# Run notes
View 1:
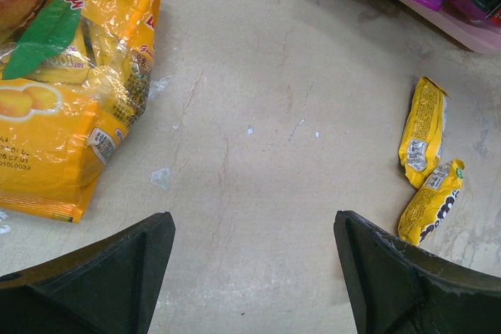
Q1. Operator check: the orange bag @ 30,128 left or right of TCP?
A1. left

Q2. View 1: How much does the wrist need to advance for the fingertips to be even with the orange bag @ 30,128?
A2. 40 mm

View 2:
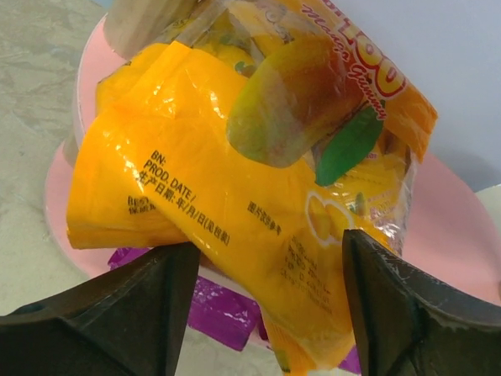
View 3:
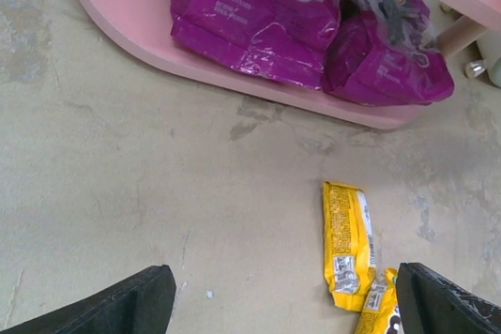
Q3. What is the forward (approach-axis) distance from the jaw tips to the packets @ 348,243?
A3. 146 mm

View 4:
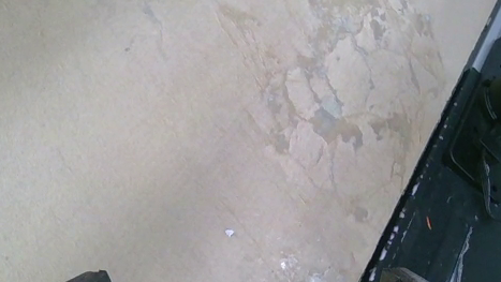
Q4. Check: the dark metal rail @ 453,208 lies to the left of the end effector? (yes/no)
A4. no

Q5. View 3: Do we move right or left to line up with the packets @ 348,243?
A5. right

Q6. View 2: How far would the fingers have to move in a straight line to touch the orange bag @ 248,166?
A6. 47 mm

